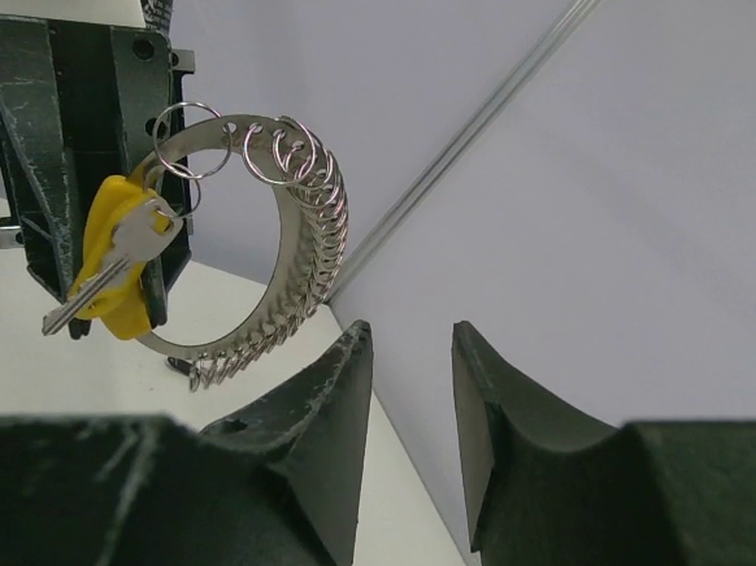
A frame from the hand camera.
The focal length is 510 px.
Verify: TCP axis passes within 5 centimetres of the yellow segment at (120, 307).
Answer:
No.
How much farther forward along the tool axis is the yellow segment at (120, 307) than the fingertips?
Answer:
For the fingertips to be even with the yellow segment at (120, 307), the arm must advance 0.7 inches.
